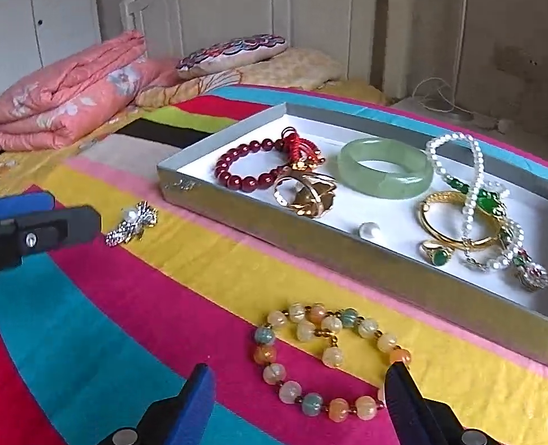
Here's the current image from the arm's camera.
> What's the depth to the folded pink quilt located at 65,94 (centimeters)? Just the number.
91.0
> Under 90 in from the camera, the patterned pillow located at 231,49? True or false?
True.
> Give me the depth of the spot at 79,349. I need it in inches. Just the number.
6.4
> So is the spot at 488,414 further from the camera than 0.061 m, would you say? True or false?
True.
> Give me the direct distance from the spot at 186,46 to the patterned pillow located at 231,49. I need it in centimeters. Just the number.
67.0
